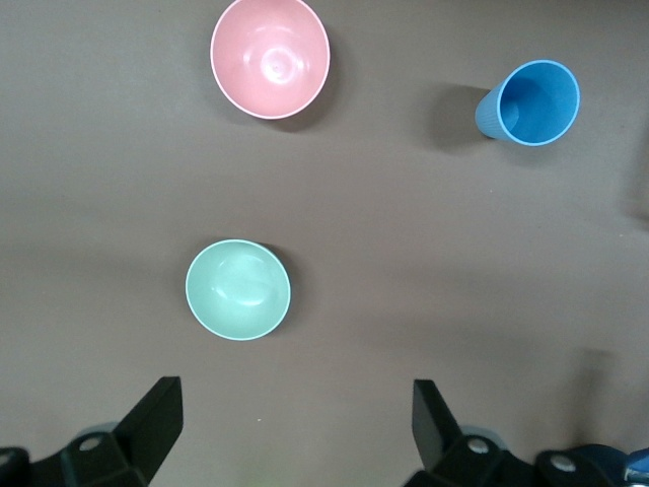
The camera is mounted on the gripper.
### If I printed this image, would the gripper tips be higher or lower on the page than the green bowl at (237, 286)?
lower

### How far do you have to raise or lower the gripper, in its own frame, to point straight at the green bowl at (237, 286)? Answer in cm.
down: 4.3

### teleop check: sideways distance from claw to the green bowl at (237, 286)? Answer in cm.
left: 11.1

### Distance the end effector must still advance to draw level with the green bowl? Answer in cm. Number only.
38.5

